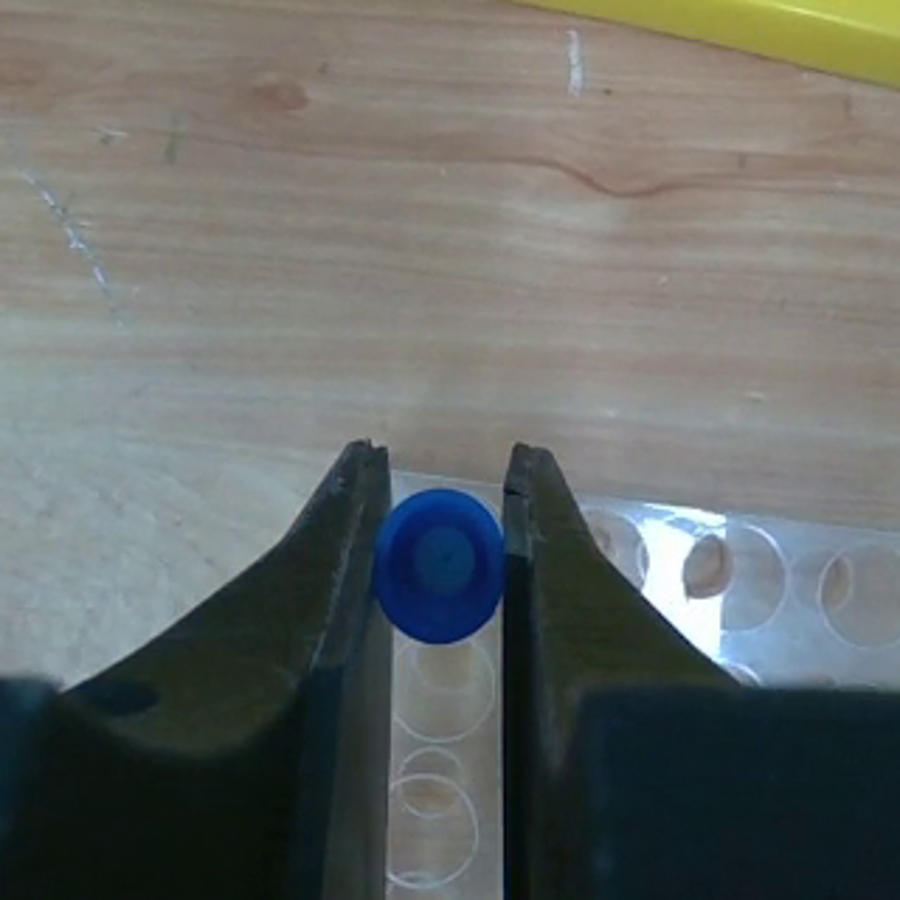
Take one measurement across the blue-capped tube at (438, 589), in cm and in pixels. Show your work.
Physical span ~ 1.5 cm
Endpoints: (438, 490), (438, 645)
Apparent span = 645 - 490 = 155 px
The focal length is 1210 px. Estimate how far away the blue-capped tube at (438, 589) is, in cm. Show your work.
Depth = focal length * physical span / apparent span = 1210 * 1.5 / 155 = 11.7 cm
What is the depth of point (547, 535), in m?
0.111
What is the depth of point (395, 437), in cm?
20.0
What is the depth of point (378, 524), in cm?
11.7
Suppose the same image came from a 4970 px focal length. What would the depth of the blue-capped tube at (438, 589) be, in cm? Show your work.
Depth = focal length * physical span / apparent span = 4970 * 1.5 / 155 = 48.1 cm
